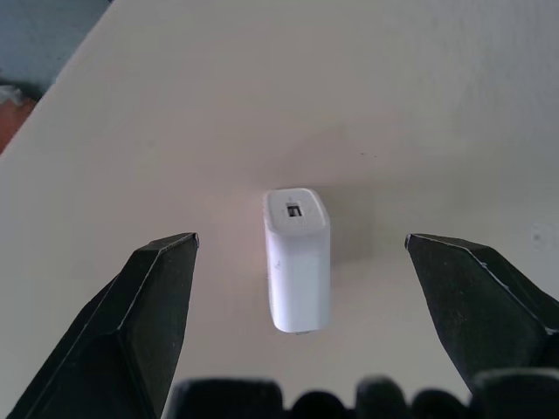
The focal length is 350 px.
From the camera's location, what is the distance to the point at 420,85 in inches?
5.22

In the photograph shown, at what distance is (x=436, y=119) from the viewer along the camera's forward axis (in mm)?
139

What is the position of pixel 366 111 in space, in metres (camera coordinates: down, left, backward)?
(-0.039, -0.036, -0.136)

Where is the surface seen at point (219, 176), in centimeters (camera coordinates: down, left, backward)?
(-1.4, 2.3, -14.5)

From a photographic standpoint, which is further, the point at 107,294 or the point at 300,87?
the point at 300,87

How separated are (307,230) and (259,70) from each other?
0.204 ft

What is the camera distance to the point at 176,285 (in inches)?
3.36

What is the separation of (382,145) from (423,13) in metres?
0.05

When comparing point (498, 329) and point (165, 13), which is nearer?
point (498, 329)

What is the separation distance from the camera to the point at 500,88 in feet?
0.45

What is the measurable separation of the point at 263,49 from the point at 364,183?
0.07 m

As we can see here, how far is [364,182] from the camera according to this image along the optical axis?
14.9 cm

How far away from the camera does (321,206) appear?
125mm

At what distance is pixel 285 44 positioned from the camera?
0.12m

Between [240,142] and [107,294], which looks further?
[240,142]

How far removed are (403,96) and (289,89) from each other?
0.146 ft

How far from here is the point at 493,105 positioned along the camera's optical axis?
0.14 meters

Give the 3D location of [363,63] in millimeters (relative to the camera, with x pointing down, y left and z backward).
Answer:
(-54, -33, -128)

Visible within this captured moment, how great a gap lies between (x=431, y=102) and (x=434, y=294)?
8.2 centimetres

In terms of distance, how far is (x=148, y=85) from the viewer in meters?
0.13

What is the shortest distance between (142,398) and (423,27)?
0.14 m
